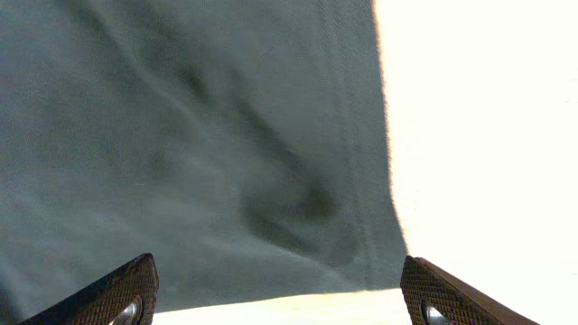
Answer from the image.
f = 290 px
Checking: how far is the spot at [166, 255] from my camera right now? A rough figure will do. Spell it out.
Sixteen centimetres
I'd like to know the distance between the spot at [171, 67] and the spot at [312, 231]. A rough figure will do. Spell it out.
Ten centimetres
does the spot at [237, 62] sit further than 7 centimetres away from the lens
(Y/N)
Y
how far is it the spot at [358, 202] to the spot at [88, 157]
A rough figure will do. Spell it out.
Thirteen centimetres
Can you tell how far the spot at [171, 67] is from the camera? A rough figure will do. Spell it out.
Twelve centimetres
